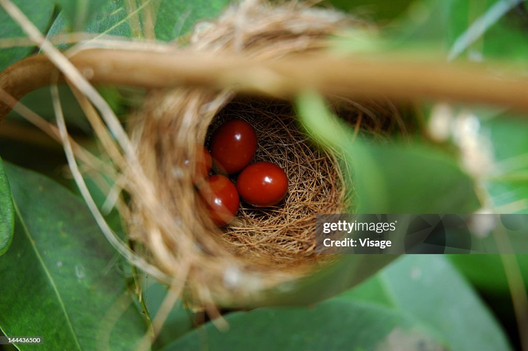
<question>How far does the camera sit from the green leaf at (x=308, y=329)?
1) 18.0 cm
2) 11.4 cm</question>
<answer>1) 18.0 cm</answer>
<question>Estimate depth: the red egg at (x=233, y=146).
1) 19.4 cm
2) 28.5 cm
3) 9.0 cm
4) 13.2 cm</question>
<answer>1) 19.4 cm</answer>
